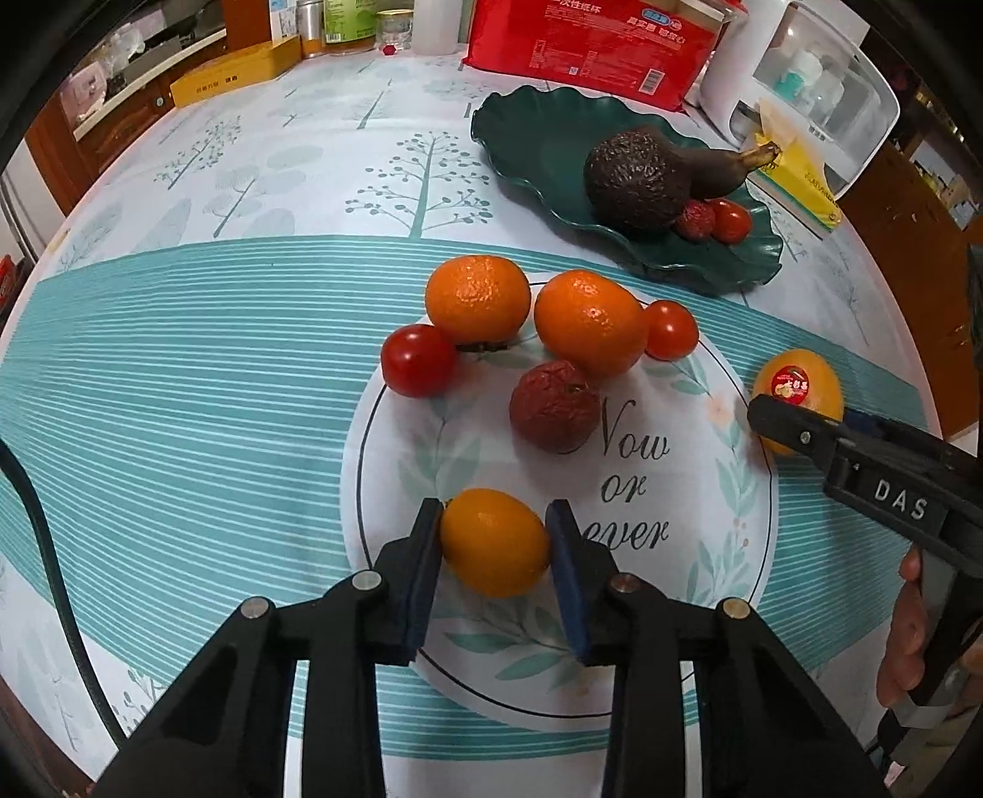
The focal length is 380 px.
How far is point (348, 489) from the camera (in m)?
0.129
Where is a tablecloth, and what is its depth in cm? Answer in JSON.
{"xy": [184, 381], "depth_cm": 13.2}
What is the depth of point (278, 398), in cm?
13.7
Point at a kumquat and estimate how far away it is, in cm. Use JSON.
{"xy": [494, 541], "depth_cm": 10.1}
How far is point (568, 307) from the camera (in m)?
0.128
